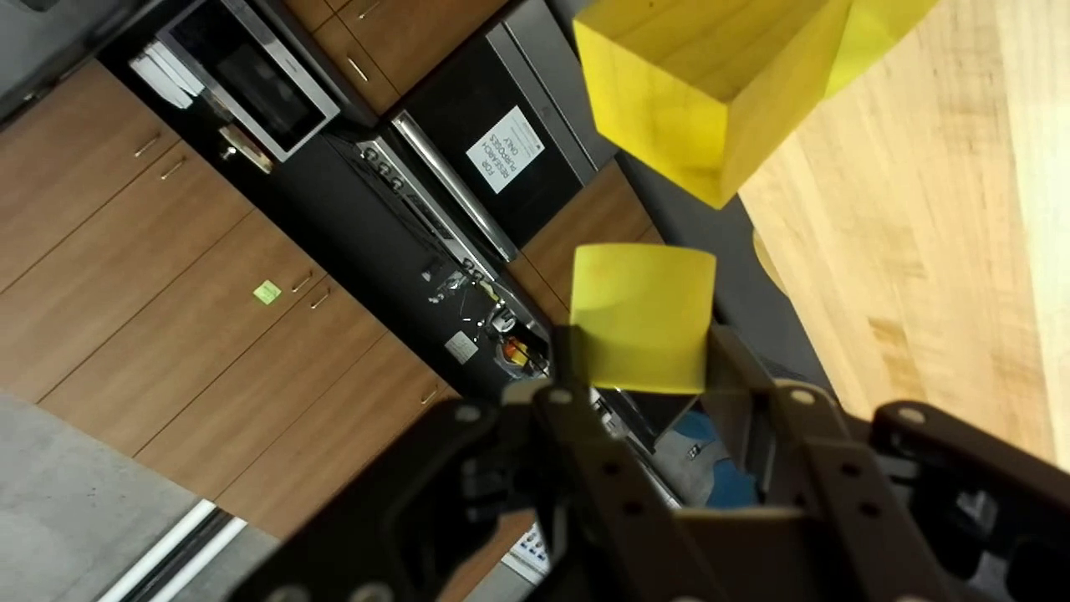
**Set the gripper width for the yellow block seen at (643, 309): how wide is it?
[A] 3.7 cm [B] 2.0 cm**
[A] 3.7 cm

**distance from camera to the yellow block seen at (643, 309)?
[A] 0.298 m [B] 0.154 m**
[B] 0.154 m

